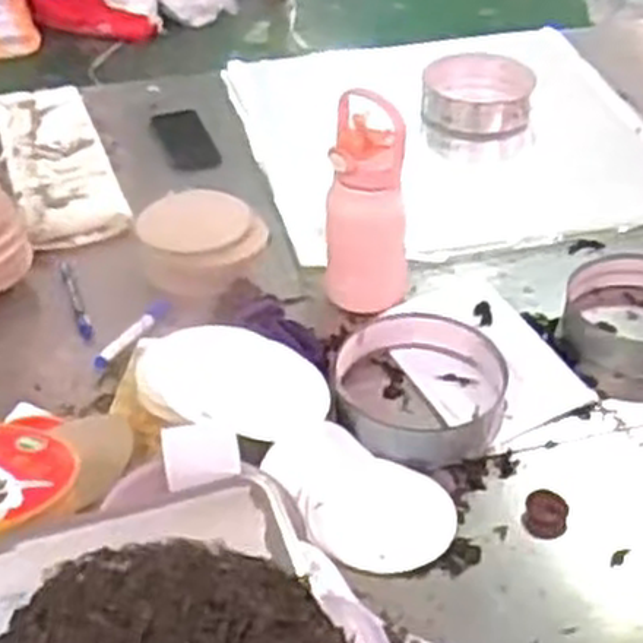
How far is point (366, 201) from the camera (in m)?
1.205
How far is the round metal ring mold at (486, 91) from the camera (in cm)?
170.8
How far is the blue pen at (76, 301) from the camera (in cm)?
127.8
